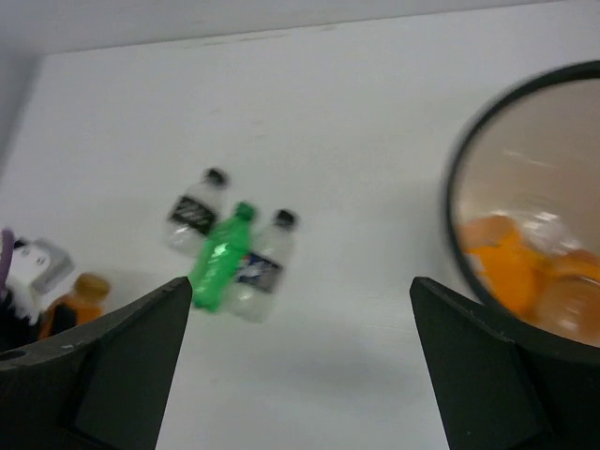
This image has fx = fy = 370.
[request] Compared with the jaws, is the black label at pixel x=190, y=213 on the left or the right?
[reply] Left.
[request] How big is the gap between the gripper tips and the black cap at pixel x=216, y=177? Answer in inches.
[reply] 17.2 inches.
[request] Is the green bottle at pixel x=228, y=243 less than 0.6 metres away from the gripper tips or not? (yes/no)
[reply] Yes.
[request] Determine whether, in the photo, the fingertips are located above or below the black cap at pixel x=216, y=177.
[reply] Below.
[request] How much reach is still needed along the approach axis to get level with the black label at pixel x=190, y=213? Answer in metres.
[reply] 0.281 metres.
